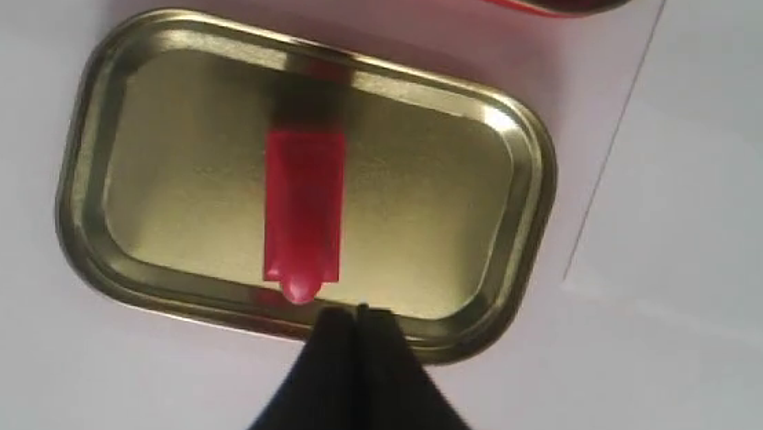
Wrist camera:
right shift needed to reach the gold tin at (449, 177)?
Yes
The gold tin at (449, 177): how far in front of the fingers, along the direction the hand points, in inches?
Roughly 3.5 inches
